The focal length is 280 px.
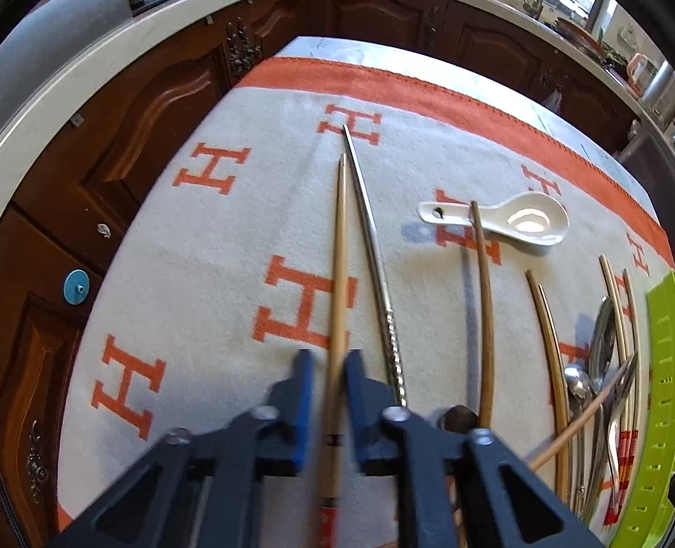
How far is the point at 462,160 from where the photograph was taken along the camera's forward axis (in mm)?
191

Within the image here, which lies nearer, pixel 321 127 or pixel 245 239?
pixel 245 239

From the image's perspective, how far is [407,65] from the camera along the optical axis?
0.875 ft

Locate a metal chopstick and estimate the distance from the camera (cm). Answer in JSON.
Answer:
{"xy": [372, 257], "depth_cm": 15.1}

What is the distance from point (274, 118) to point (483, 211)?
0.550ft

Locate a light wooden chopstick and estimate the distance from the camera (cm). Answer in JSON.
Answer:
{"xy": [338, 261], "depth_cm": 14.7}

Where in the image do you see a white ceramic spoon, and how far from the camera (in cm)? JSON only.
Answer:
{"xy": [510, 218], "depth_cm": 16.2}

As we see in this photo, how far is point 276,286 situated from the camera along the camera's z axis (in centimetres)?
14.1

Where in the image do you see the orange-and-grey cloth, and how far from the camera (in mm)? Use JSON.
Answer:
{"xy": [215, 261], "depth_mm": 144}

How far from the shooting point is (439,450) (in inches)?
2.39

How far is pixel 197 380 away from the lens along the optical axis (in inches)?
4.66

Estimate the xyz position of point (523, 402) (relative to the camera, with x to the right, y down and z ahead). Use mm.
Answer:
(106, 70, 122)

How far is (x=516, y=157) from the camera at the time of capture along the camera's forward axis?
0.205m

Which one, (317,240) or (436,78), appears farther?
(436,78)

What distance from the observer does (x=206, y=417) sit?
112mm

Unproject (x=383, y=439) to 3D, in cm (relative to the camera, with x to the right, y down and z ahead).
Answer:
(1.4, 4.7, 7.0)

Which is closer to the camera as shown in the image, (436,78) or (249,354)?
(249,354)

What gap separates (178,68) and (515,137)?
398mm

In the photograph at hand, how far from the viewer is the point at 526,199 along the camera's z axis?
0.545 feet

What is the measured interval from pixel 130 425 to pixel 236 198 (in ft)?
0.479
